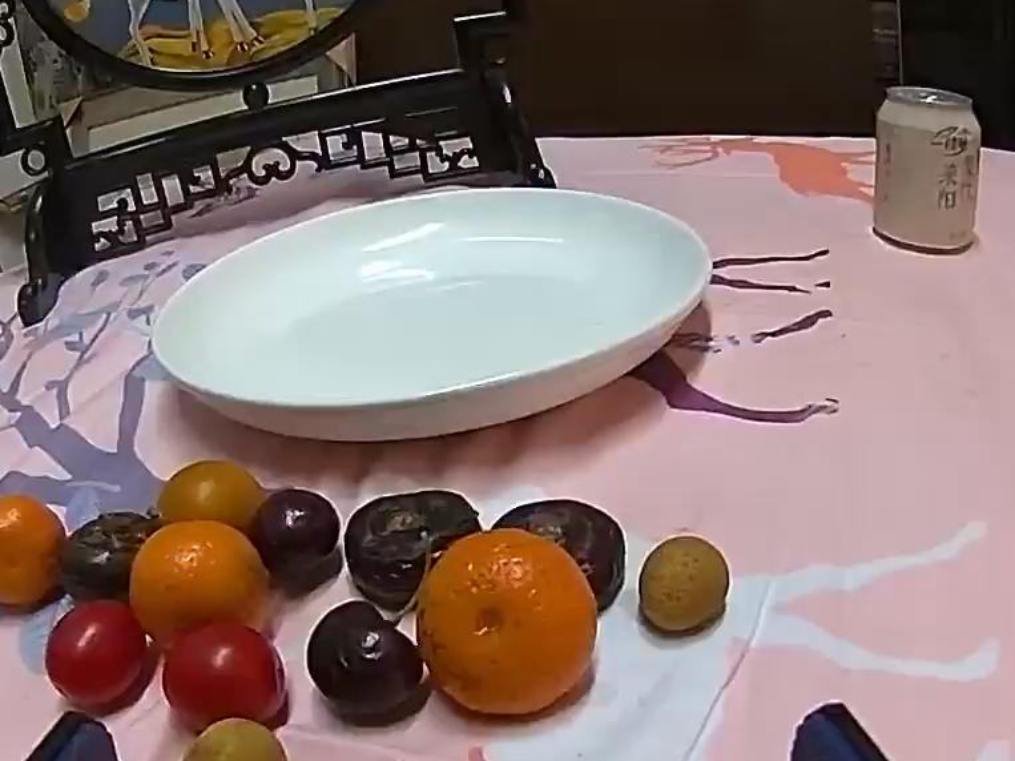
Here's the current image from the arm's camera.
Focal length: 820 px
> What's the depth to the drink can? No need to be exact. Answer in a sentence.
The drink can is at a depth of 369 mm.
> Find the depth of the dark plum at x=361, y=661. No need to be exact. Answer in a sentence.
The depth of the dark plum at x=361, y=661 is 199 mm.
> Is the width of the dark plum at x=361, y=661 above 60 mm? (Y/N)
N.
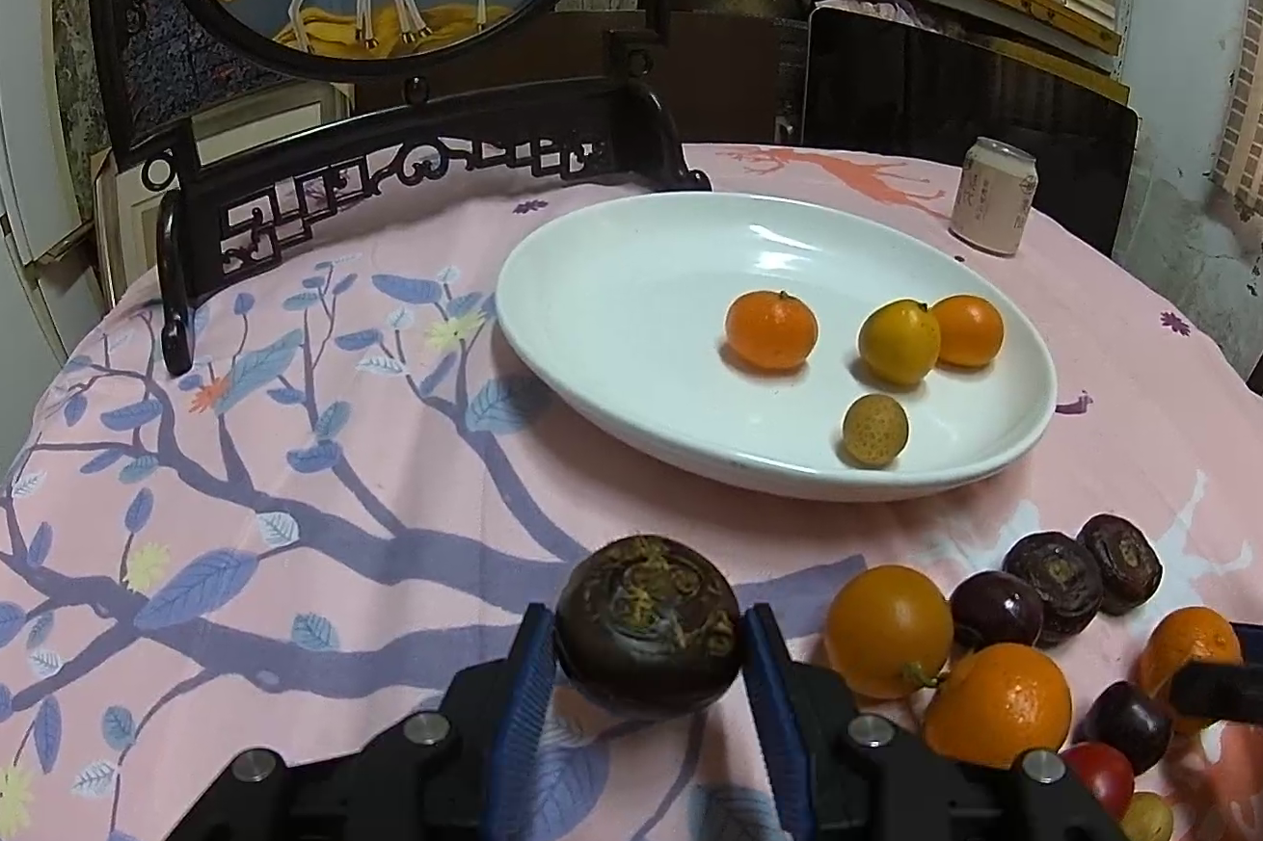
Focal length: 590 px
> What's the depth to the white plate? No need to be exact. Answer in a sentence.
The white plate is at a depth of 284 mm.
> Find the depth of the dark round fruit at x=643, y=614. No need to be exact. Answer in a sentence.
The depth of the dark round fruit at x=643, y=614 is 112 mm.
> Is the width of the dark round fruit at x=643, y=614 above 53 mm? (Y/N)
N.
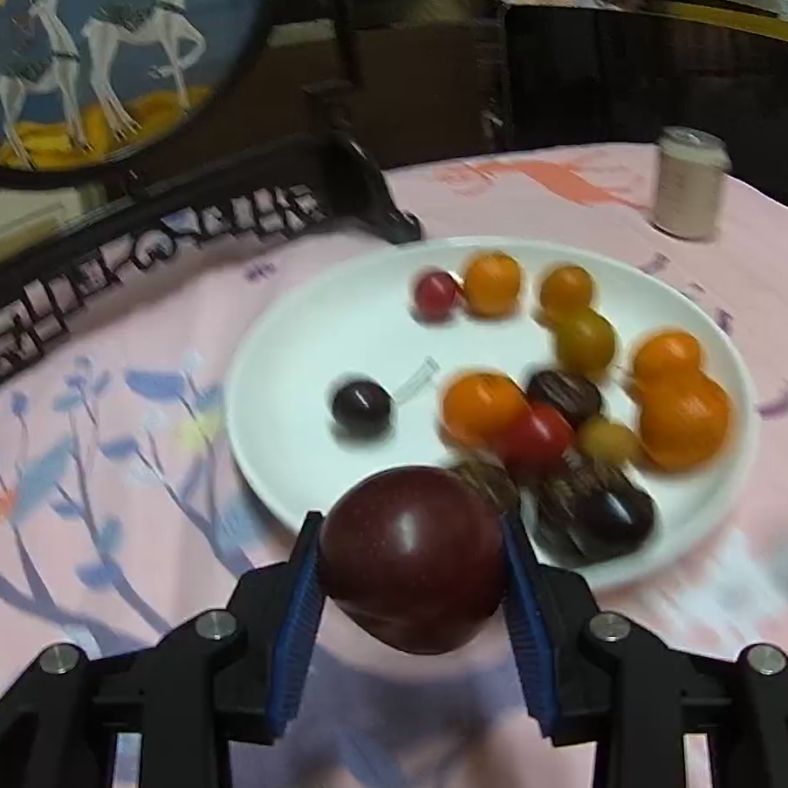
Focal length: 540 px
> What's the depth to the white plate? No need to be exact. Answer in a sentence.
The white plate is at a depth of 318 mm.
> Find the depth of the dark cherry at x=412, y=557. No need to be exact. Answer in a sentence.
The depth of the dark cherry at x=412, y=557 is 93 mm.
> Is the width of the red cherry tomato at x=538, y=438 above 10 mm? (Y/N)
Y.
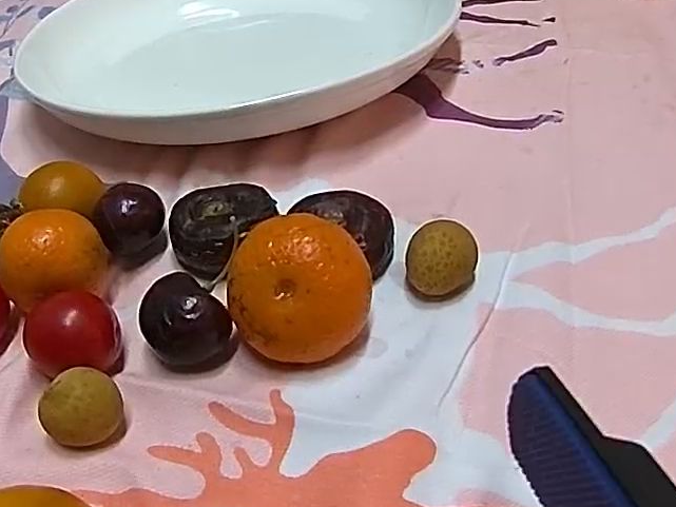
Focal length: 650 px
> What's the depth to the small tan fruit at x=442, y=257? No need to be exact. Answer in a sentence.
The small tan fruit at x=442, y=257 is at a depth of 206 mm.
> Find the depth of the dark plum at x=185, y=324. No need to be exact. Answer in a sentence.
The depth of the dark plum at x=185, y=324 is 197 mm.
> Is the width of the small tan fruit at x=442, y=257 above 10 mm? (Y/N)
Y.
